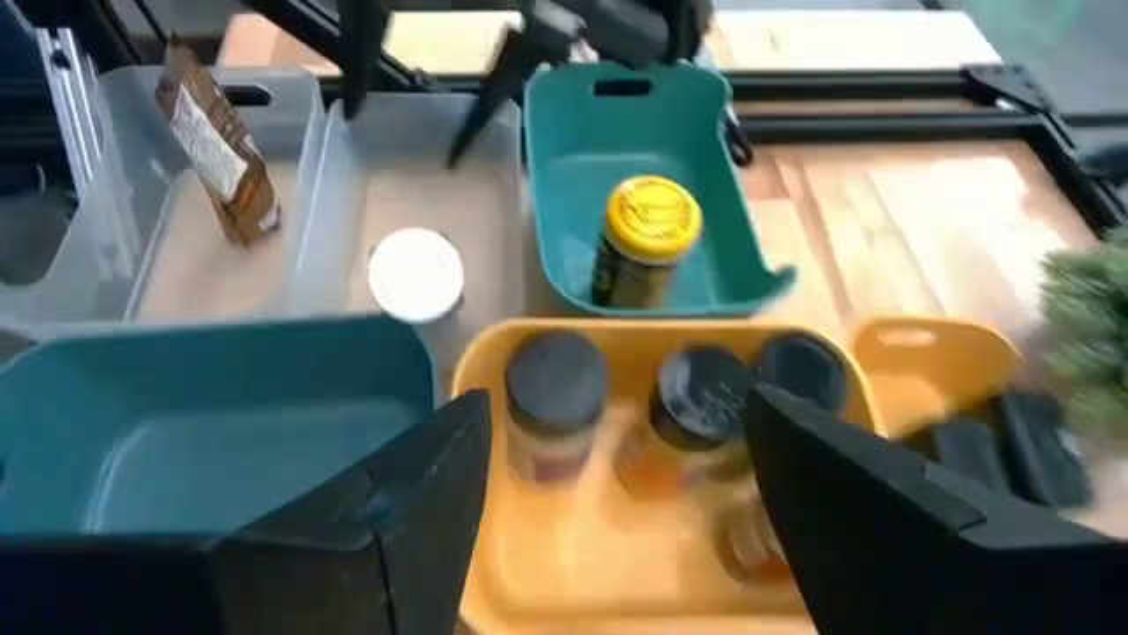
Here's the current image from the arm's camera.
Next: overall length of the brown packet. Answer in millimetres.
118 mm

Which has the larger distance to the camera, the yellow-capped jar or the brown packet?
The brown packet

